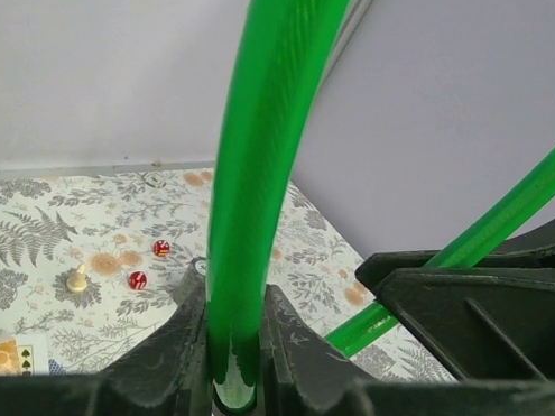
point [345, 144] range from camera	98.5 cm
depth of point [469, 163]	83.0 cm
point [377, 240] depth	96.1 cm
distance from camera to point [537, 139]	75.8 cm
point [98, 261] depth value	62.8 cm
farther from lens, point [18, 108] or point [101, 179]	Point [101, 179]
